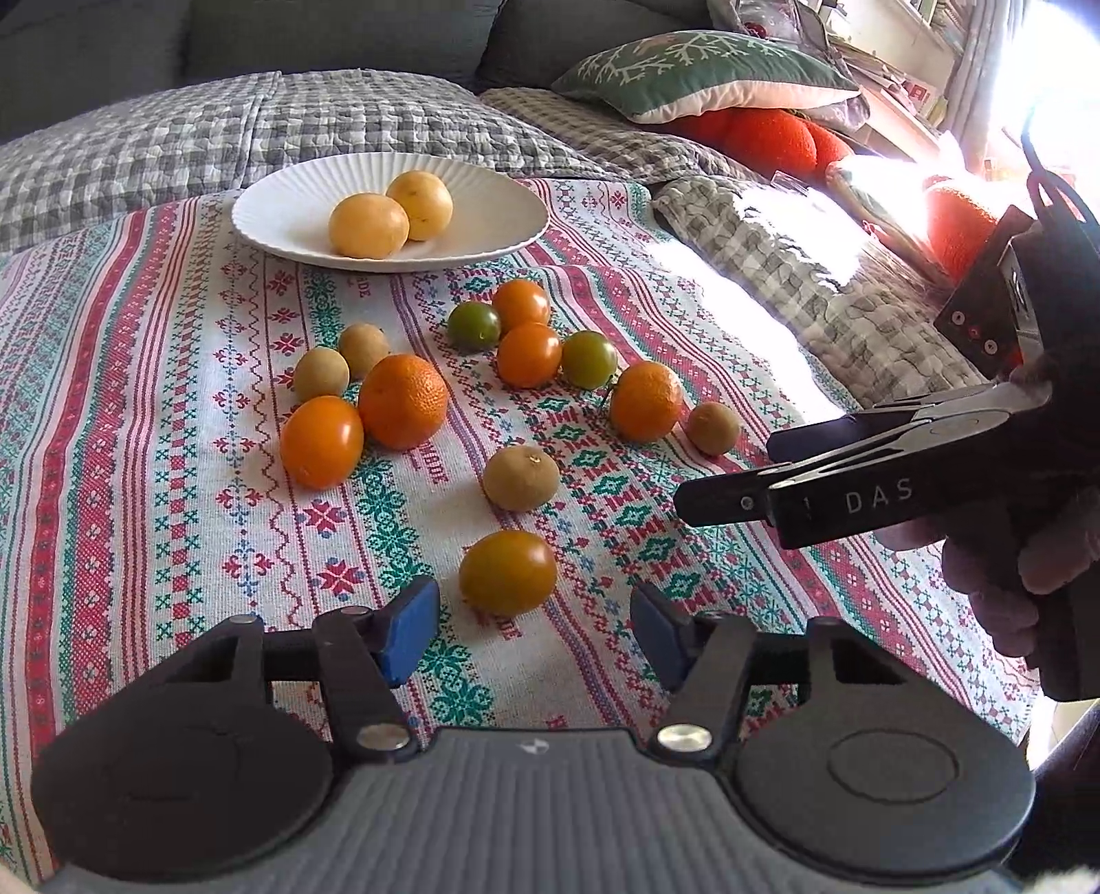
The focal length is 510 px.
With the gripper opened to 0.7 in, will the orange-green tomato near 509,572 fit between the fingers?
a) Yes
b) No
b

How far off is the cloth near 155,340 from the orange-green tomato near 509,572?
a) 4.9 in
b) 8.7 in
b

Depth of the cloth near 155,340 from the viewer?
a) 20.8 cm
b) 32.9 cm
a

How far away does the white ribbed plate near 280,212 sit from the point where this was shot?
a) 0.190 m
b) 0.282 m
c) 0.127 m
b

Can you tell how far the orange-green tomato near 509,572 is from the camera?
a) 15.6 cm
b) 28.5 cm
a

